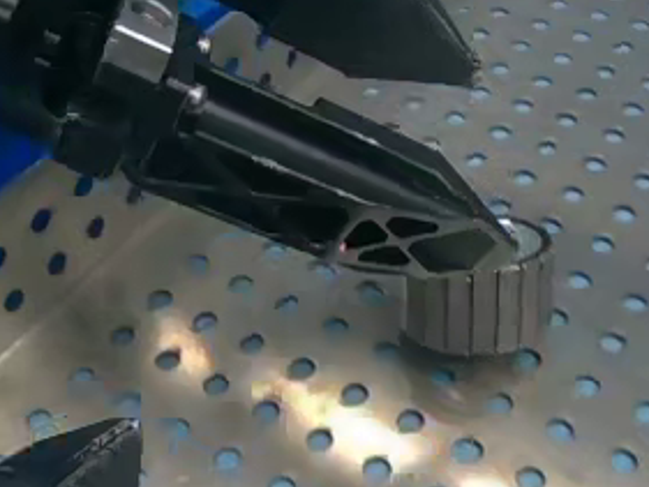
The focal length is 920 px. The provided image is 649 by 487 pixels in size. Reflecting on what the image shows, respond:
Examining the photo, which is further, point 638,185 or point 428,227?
point 638,185

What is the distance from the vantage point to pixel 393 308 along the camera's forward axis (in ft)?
0.79

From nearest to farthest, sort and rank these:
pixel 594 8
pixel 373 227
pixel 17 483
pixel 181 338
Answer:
pixel 17 483
pixel 373 227
pixel 181 338
pixel 594 8

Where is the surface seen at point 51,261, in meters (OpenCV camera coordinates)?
(-0.071, 0.005, 0.237)

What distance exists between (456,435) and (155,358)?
3.05 inches

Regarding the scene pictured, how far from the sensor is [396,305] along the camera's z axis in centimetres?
24.1

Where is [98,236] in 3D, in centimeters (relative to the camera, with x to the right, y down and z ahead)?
(-6.1, -0.1, 24.9)

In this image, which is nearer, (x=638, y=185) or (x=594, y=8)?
(x=638, y=185)

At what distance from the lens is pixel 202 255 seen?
0.26 meters

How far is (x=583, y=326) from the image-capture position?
23.5 cm

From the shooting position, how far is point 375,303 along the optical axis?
0.791 feet

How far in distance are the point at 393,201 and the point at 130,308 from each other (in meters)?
0.09

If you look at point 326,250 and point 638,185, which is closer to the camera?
point 326,250

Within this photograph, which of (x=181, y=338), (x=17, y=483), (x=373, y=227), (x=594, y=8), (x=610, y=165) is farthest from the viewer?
(x=594, y=8)

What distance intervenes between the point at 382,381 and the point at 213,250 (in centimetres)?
6.5

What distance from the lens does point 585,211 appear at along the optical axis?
0.27 meters

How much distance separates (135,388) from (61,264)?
41mm

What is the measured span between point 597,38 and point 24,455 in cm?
29.1

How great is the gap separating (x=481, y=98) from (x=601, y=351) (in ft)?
0.37

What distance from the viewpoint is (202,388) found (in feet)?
0.73

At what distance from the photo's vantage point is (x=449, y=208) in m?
0.20

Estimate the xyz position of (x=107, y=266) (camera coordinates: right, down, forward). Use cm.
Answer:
(-6.0, 0.7, 25.4)

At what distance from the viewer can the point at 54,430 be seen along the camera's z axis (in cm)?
21.6
